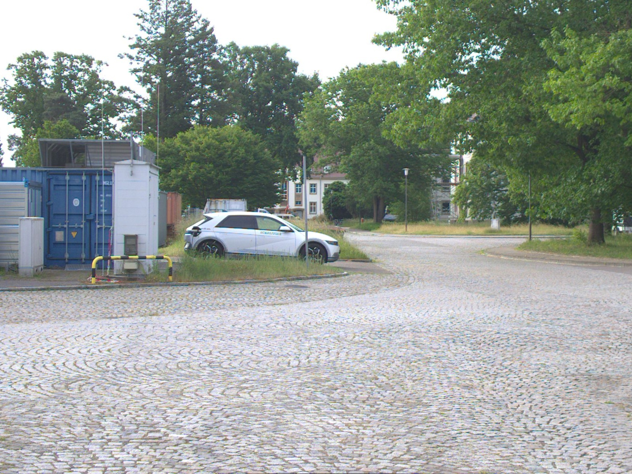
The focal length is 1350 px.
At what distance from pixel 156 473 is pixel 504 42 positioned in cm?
4637

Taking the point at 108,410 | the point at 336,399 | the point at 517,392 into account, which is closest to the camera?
the point at 108,410

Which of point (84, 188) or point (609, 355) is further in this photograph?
point (84, 188)

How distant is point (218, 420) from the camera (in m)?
10.4

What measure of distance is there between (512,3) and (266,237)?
18624mm

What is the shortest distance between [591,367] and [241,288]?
599 inches

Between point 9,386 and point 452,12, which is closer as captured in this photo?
point 9,386

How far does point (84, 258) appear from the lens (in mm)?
34824

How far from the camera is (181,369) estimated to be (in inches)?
546

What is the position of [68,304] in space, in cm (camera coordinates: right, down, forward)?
(-458, 124, 2503)

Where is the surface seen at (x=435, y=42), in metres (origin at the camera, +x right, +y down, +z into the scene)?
(4.45, -7.20, 50.29)

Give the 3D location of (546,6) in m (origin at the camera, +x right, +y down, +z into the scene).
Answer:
(8.41, -8.34, 49.22)

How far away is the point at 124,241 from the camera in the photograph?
114 feet

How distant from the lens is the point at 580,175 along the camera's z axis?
169ft

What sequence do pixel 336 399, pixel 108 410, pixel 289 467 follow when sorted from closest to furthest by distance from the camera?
1. pixel 289 467
2. pixel 108 410
3. pixel 336 399

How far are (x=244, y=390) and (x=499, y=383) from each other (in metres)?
2.76

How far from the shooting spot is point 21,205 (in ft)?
107

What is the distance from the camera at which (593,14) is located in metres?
47.4

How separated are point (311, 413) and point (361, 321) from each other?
8.97 meters

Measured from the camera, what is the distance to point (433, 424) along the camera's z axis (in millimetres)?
10570

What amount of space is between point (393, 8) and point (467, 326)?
1591 inches

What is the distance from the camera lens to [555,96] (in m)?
49.6

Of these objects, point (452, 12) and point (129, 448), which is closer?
point (129, 448)
